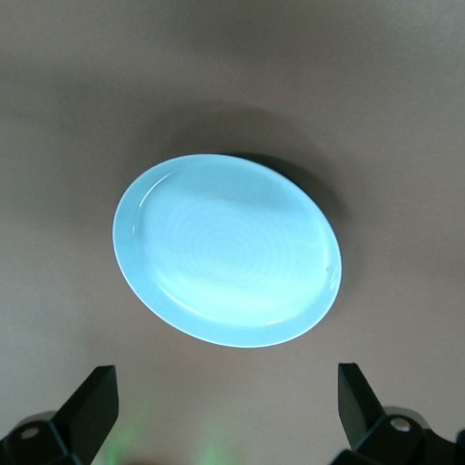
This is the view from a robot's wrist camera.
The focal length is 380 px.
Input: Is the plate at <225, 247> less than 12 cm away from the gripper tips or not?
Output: No.
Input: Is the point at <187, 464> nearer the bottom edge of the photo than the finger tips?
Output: Yes.
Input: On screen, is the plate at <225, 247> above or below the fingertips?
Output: Above.
